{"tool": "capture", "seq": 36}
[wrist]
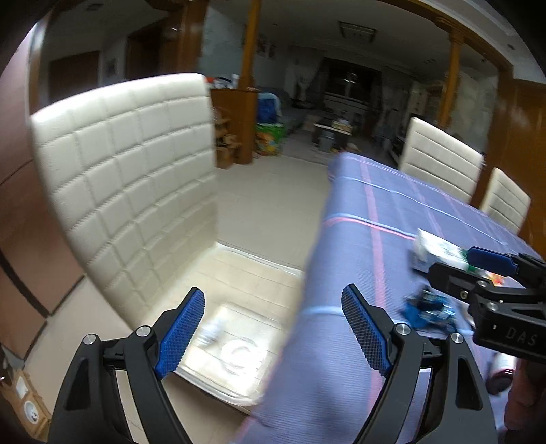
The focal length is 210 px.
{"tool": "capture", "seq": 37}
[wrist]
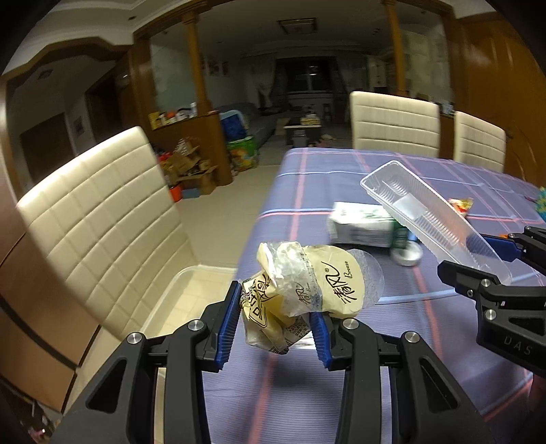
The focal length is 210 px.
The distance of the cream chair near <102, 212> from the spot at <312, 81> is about 20.1 feet.
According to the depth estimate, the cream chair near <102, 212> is 1.1 feet from the camera.
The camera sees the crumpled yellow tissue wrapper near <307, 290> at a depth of 0.3 feet.
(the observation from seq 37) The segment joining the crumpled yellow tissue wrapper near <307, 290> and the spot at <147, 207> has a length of 1.7 feet.
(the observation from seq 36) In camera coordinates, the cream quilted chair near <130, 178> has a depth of 0.9 feet.
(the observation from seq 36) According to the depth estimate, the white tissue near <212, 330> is 1.4 feet from the camera.
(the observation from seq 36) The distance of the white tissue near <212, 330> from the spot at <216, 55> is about 8.9 feet.
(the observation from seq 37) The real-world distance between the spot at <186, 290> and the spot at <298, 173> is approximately 1.3 feet.
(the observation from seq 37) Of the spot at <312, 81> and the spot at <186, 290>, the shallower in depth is the spot at <186, 290>.
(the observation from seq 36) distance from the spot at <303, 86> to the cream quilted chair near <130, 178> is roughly 19.8 feet
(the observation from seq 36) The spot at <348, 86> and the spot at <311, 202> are 15.9 feet apart.
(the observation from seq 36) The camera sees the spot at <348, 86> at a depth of 14.7 feet.
